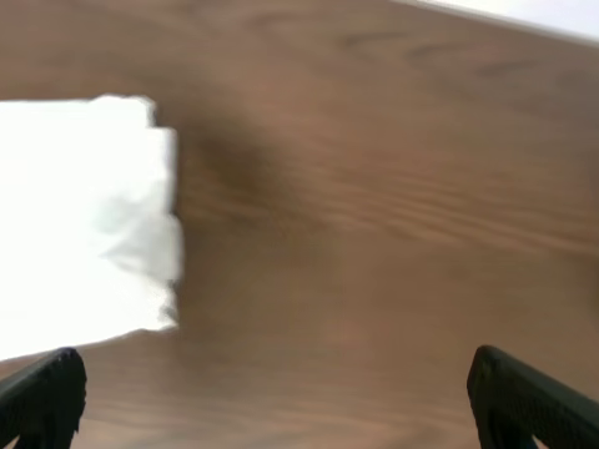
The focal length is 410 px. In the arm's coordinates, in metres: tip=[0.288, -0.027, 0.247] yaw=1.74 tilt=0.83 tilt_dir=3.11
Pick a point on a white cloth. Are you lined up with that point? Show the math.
White cloth: pixel (55, 273)
Where the gripper would land, going straight down: (199, 372)
Offset right in the picture ≈ -0.114 m
Offset up in the picture ≈ 0.068 m
Picture right, in the arm's axes = (cos(yaw), sin(yaw)) = (cos(1.74), sin(1.74)) = (-0.168, 0.986)
Picture up, in the arm's axes = (-sin(yaw), cos(yaw)) = (-0.986, -0.168)
Move = offset right · picture right + offset up · picture up = -0.114 · (-0.168, 0.986) + 0.068 · (-0.986, -0.168) = (-0.048, -0.124) m
Goal = tip + move = (0.288, -0.027) + (-0.048, -0.124) = (0.240, -0.151) m
Length of the move = √((-0.048)² + (-0.124)²) = 0.133 m
Lined up (within 0.02 m)? 0.133 ≥ 0.02, so no
